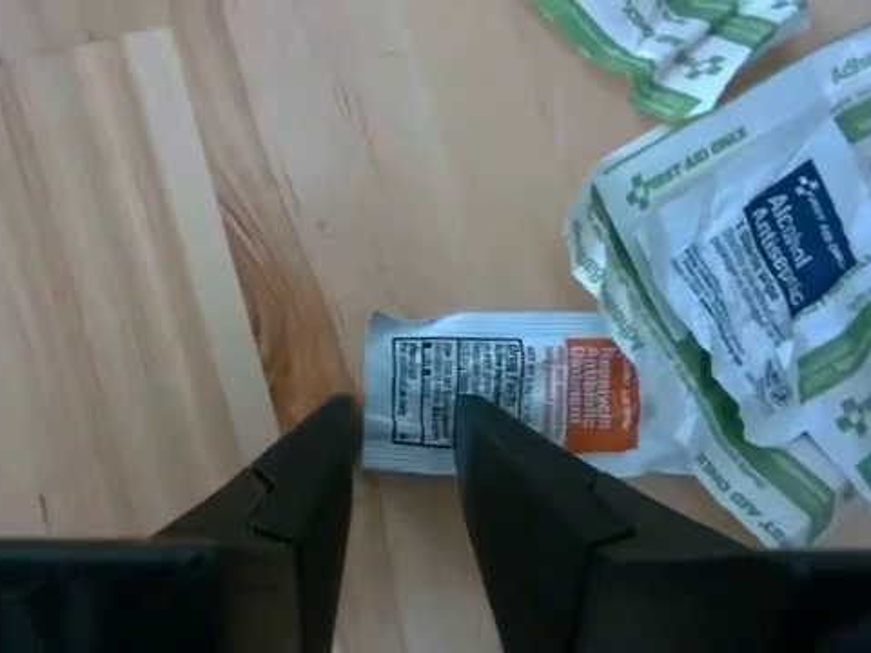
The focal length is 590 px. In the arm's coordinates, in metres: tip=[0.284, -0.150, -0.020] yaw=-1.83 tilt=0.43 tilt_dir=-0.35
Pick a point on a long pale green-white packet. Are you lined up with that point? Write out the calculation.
Long pale green-white packet: at (779, 487)
Spot straight below the gripper: (408, 433)
Error right in the image: about 0.053 m
Error up in the image: about -0.006 m
Image right, in the arm's axes = (cos(yaw), sin(yaw)) = (cos(-1.83), sin(-1.83)) = (-0.256, -0.967)
Image up, in the arm's axes = (-sin(yaw), cos(yaw)) = (0.967, -0.256)
Move = error right * image right + error up * image up = 0.053 * (-0.256, -0.967) + (-0.006) * (0.967, -0.256) = (-0.019, -0.050) m
New position = tip + move = (0.284, -0.150) + (-0.019, -0.050) = (0.265, -0.200) m
Distance to move = sqrt((-0.019)^2 + (-0.050)^2) = 0.053 m
Lined up (within 0.02 m)? 0.053 >= 0.02, so no
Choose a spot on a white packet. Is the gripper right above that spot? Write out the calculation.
White packet: at (538, 361)
Spot straight below the gripper: (408, 433)
Error right in the image: about 0.016 m
Error up in the image: about 0.013 m
Image right, in the arm's axes = (cos(yaw), sin(yaw)) = (cos(-1.83), sin(-1.83)) = (-0.256, -0.967)
Image up, in the arm's axes = (-sin(yaw), cos(yaw)) = (0.967, -0.256)
Move = error right * image right + error up * image up = 0.016 * (-0.256, -0.967) + 0.013 * (0.967, -0.256) = (0.008, -0.019) m
New position = tip + move = (0.284, -0.150) + (0.008, -0.019) = (0.292, -0.169) m
Distance to move = sqrt(0.008^2 + (-0.019)^2) = 0.021 m
Lined up (within 0.02 m)? 0.021 >= 0.02, so no
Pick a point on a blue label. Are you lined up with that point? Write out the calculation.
Blue label: at (792, 216)
Spot straight below the gripper: (408, 433)
Error right in the image: about 0.052 m
Error up in the image: about 0.033 m
Image right, in the arm's axes = (cos(yaw), sin(yaw)) = (cos(-1.83), sin(-1.83)) = (-0.256, -0.967)
Image up, in the arm's axes = (-sin(yaw), cos(yaw)) = (0.967, -0.256)
Move = error right * image right + error up * image up = 0.052 * (-0.256, -0.967) + 0.033 * (0.967, -0.256) = (0.019, -0.059) m
New position = tip + move = (0.284, -0.150) + (0.019, -0.059) = (0.303, -0.209) m
Distance to move = sqrt(0.019^2 + (-0.059)^2) = 0.062 m
Lined up (within 0.02 m)? 0.062 >= 0.02, so no
